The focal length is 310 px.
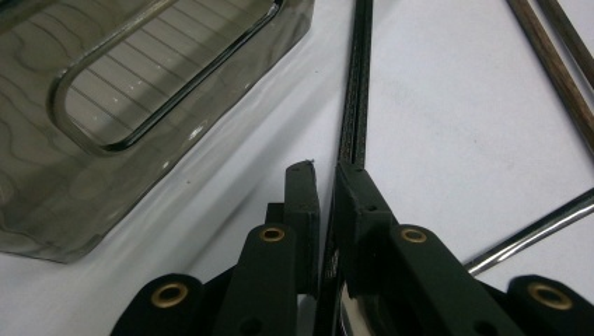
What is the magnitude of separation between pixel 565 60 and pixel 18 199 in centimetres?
24.2

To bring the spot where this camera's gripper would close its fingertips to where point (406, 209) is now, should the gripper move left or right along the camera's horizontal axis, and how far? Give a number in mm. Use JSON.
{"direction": "right", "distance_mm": 35}

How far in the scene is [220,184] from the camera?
122 mm

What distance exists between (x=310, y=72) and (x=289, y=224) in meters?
0.09

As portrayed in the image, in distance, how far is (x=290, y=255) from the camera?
0.06 metres

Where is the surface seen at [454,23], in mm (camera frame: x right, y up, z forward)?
(89, 82, 171)

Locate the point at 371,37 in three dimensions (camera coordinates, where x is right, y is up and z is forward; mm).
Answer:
(40, 70, 161)

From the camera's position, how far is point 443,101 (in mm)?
148

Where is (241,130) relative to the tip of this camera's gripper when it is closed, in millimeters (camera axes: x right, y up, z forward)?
(-34, 24, 18)

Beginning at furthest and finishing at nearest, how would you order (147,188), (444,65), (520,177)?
(444,65) → (520,177) → (147,188)

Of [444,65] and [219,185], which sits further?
[444,65]

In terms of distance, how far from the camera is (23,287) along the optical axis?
0.10 meters

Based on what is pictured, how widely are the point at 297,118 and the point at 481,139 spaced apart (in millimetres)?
86

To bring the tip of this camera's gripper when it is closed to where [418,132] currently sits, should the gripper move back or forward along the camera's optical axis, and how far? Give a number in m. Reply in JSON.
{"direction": "forward", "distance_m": 0.026}

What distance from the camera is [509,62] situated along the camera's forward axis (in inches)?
6.41

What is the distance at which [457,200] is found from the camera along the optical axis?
12.8cm

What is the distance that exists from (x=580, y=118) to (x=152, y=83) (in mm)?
204

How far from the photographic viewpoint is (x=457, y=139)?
14.0 cm

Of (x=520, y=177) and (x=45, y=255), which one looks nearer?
(x=45, y=255)

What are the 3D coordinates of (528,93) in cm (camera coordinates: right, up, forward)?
(11.9, 3.9, 15.5)

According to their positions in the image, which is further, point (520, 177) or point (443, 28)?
point (443, 28)

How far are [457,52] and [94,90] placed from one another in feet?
0.59

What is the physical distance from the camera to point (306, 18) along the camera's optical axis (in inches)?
5.75

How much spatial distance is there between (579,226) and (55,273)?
20.4cm

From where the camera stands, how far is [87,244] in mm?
102

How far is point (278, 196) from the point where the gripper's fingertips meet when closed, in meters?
0.02

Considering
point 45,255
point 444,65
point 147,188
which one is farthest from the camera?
point 444,65
